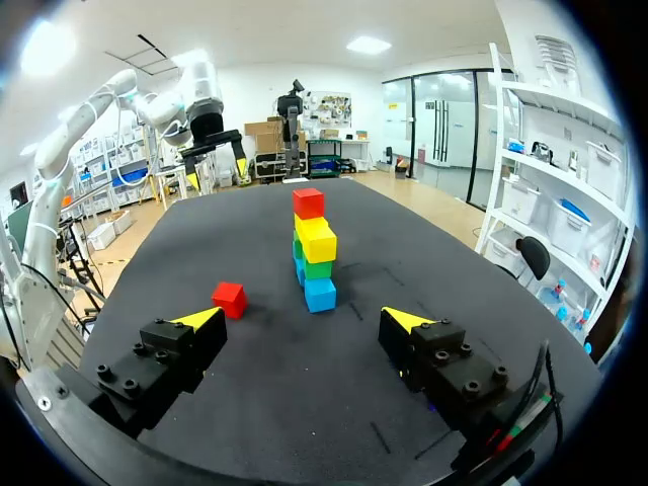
Please compute the straight-line distance between the spot at pixel [219, 234] and the spot at pixel [439, 233].
[A] 475 mm
[B] 687 mm
A

Please compute the straight-line distance between the spot at pixel [209, 142] and the spot at pixel [374, 103].
[A] 1847 mm
[B] 3635 mm
[C] 2591 mm
[D] 5100 mm
D

Please compute the straight-line distance between the spot at pixel [370, 371] and the spot at pixel [189, 228].
[A] 797 mm
[B] 2250 mm
[C] 474 mm
[D] 1339 mm
C

Would you say the spot at pixel [391, 259] or the spot at pixel [189, 228] is farther from the camera?
[A] the spot at pixel [391, 259]
[B] the spot at pixel [189, 228]
B

Need depth of the spot at pixel [370, 371] from the camera.
[A] 92 mm
[B] 166 mm
B

Depth of the spot at pixel [374, 103] from the viewer?
[A] 4192 mm
[B] 6932 mm
A

Tell me how far into the scene the spot at pixel [209, 142] sits, measured from the camera.
[A] 809 mm
[B] 380 mm
B

Distance of the spot at pixel [439, 233] from the lens?
[A] 592 mm
[B] 406 mm
B

